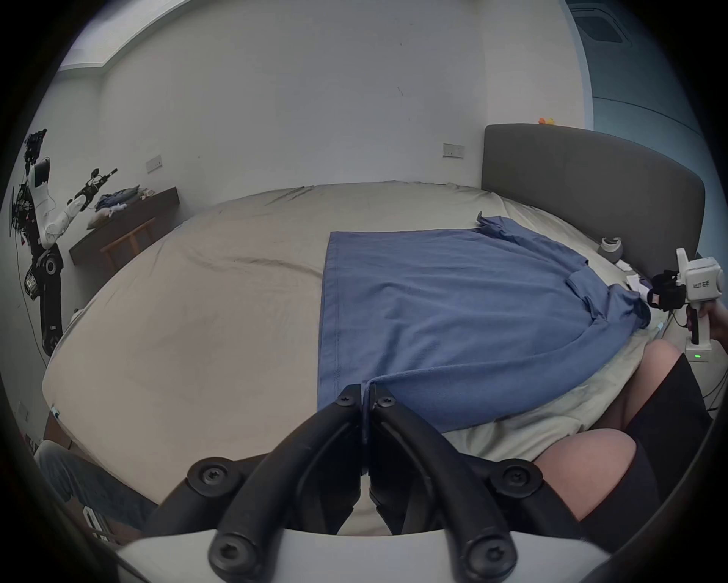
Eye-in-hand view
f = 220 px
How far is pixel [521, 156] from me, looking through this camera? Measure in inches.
About 34.2 in.
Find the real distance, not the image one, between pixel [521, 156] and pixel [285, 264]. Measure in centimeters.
I'd say 137.8 cm.
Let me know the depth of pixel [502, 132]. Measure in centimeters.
94.4 cm from the camera.
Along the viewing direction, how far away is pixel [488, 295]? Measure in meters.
About 0.285 m from the camera.
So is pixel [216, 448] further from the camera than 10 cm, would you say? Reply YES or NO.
YES
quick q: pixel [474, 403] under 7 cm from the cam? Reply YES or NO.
NO
